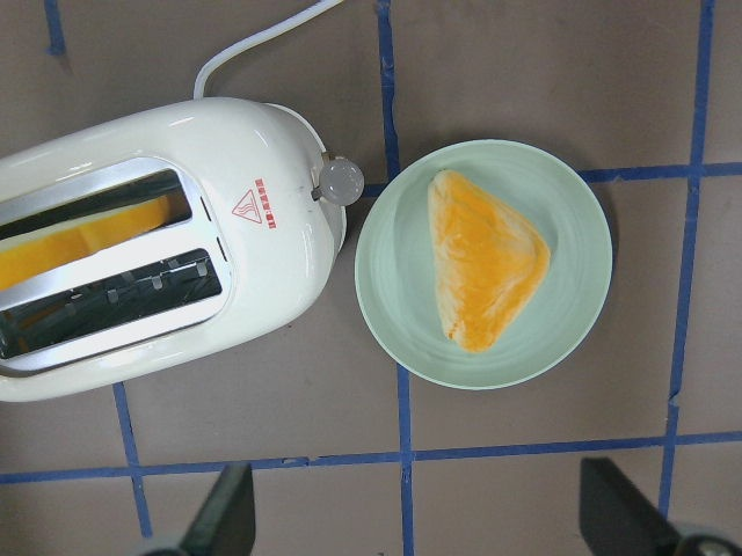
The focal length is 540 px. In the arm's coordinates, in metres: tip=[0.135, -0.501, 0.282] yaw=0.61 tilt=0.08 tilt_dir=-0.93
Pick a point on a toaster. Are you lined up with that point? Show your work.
Toaster: pixel (171, 232)
Where the gripper would land: (387, 286)
Error right in the image ~ -0.112 m
Error up in the image ~ 0.062 m
Image right, in the arm's axes = (cos(yaw), sin(yaw)) = (cos(0.61), sin(0.61)) = (0.820, 0.573)
Image up, in the arm's axes = (-sin(yaw), cos(yaw)) = (-0.573, 0.820)
Move = error right * image right + error up * image up = -0.112 * (0.820, 0.573) + 0.062 * (-0.573, 0.820) = (-0.127, -0.013) m
Target = tip + move = (0.135, -0.501) + (-0.127, -0.013) = (0.008, -0.514) m
Length of the move = sqrt((-0.127)**2 + (-0.013)**2) = 0.128 m
Lined up (within 0.02 m)? 0.128 >= 0.02, so no
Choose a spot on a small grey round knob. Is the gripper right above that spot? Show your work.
Small grey round knob: pixel (341, 178)
Where the gripper would land: (387, 286)
Error right in the image ~ -0.026 m
Error up in the image ~ 0.085 m
Image right, in the arm's axes = (cos(yaw), sin(yaw)) = (cos(0.61), sin(0.61)) = (0.820, 0.573)
Image up, in the arm's axes = (-sin(yaw), cos(yaw)) = (-0.573, 0.820)
Move = error right * image right + error up * image up = -0.026 * (0.820, 0.573) + 0.085 * (-0.573, 0.820) = (-0.070, 0.055) m
Target = tip + move = (0.135, -0.501) + (-0.070, 0.055) = (0.065, -0.446) m
Length of the move = sqrt((-0.070)**2 + 0.055**2) = 0.089 m
Lined up (within 0.02 m)? 0.089 >= 0.02, so no
